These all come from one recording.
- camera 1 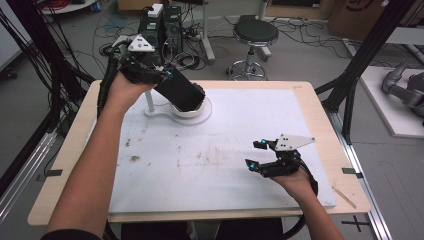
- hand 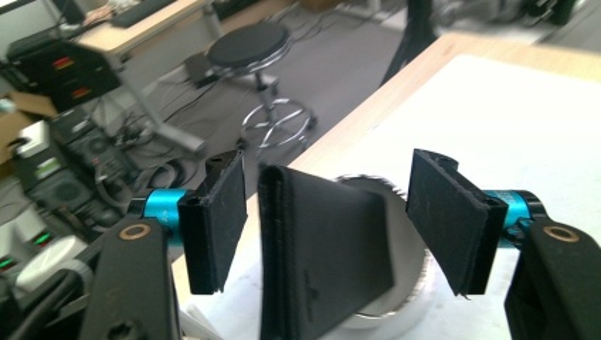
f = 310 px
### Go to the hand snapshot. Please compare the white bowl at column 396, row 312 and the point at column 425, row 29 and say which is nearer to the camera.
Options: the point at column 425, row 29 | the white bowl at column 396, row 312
the white bowl at column 396, row 312

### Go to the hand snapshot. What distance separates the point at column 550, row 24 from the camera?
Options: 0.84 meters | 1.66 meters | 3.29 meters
1.66 meters

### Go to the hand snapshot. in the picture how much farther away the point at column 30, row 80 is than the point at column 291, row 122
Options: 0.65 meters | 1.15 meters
0.65 meters

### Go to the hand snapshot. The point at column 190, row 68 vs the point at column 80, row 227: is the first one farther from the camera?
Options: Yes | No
Yes

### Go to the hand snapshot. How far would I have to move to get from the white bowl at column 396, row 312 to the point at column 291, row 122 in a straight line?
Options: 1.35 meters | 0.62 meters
1.35 meters

